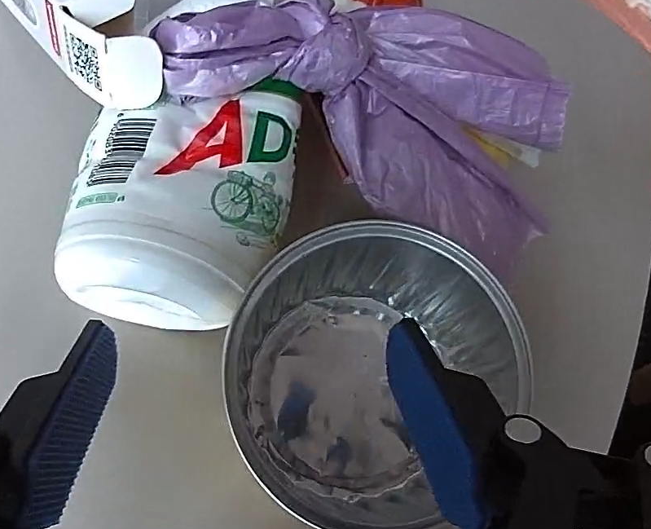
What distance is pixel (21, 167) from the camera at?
5.8 in
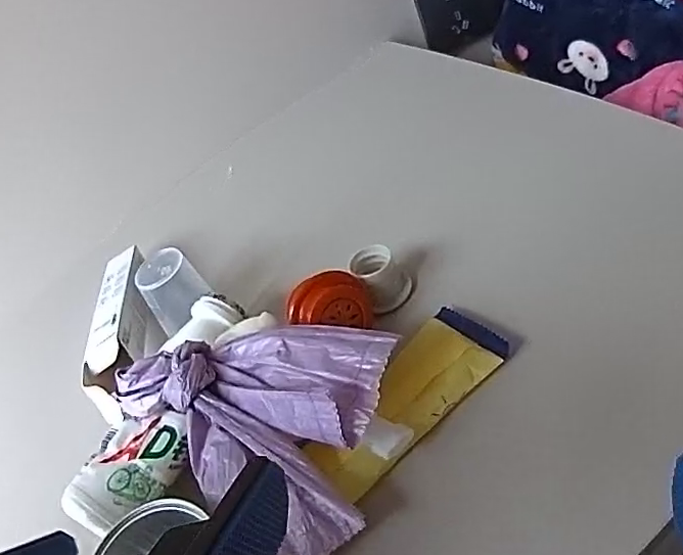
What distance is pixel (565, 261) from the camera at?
12.2 in
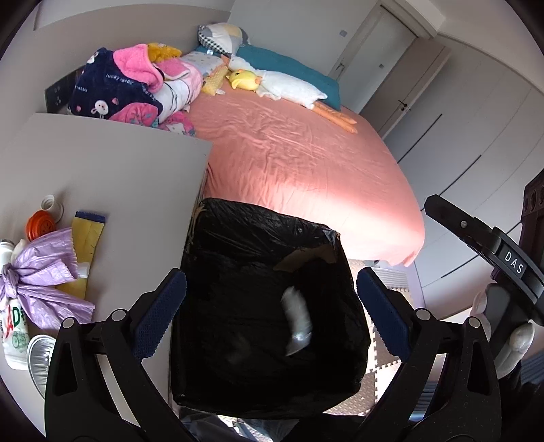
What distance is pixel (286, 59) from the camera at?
58.0 in
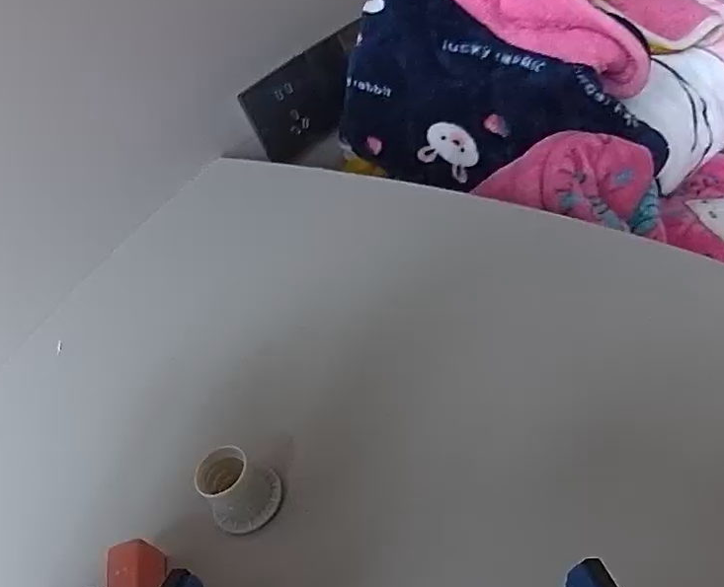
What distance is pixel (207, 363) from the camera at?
12.6 in
